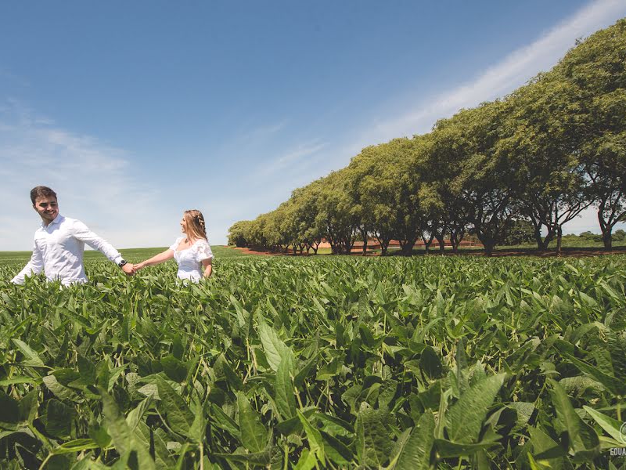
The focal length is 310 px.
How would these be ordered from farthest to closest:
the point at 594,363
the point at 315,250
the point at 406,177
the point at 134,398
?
1. the point at 315,250
2. the point at 406,177
3. the point at 594,363
4. the point at 134,398

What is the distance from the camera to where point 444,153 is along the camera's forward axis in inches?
1036

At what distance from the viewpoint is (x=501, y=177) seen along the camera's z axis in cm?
2295

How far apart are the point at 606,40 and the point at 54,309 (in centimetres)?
2753

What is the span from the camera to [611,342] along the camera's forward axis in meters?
1.24

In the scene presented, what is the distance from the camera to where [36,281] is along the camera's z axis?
4.39 metres

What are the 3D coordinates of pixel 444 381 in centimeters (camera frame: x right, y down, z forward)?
(46, 51, 110)

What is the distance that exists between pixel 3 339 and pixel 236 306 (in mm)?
1186

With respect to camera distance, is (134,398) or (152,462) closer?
(152,462)

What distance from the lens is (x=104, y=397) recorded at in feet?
1.93

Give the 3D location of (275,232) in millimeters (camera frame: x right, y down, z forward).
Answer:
(-7417, -539, 62647)

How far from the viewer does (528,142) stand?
19.1 meters

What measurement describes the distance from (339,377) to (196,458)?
651mm

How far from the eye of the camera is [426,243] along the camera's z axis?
3627 centimetres

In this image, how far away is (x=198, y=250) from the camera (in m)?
5.83

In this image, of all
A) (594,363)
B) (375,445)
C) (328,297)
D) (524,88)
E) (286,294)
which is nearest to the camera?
(375,445)

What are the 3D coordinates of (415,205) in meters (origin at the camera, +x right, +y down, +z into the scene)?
(9.80, -2.79, 29.92)

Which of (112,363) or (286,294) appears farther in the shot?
(286,294)

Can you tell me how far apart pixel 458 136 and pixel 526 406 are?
2773 cm

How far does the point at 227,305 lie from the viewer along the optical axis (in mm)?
2647

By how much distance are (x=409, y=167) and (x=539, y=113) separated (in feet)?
34.6

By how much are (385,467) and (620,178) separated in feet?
96.1

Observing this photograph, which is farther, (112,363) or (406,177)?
(406,177)
